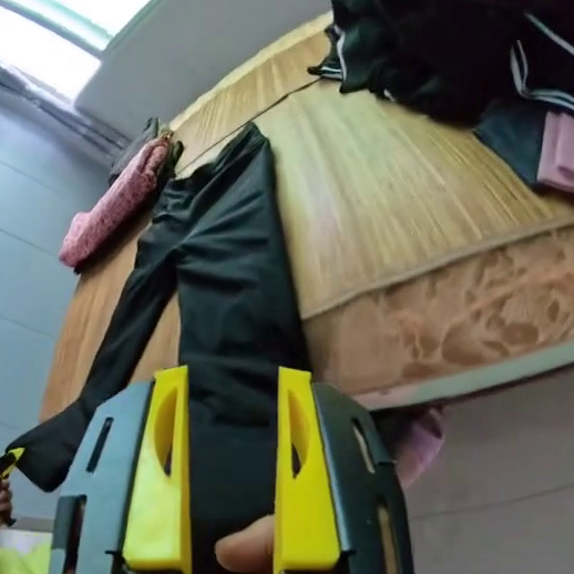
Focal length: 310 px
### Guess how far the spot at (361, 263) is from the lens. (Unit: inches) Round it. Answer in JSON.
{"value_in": 15}

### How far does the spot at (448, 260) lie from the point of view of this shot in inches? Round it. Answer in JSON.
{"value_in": 12}

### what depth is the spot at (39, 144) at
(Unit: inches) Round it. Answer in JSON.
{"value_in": 73}

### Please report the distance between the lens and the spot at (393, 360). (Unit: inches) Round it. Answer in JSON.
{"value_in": 14}

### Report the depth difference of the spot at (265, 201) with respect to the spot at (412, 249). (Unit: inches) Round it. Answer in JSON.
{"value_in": 7}

